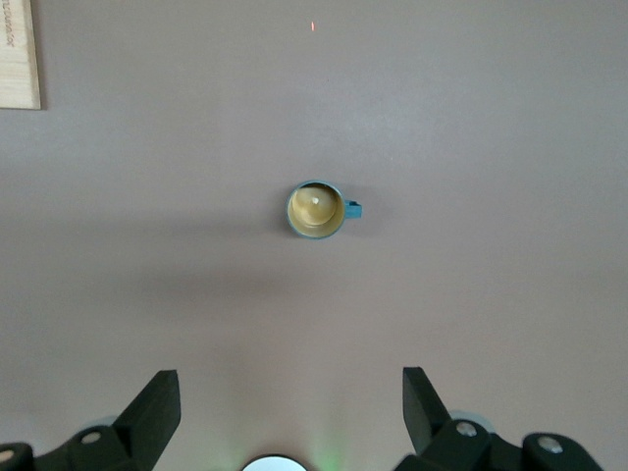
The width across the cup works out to 9.5 centimetres.
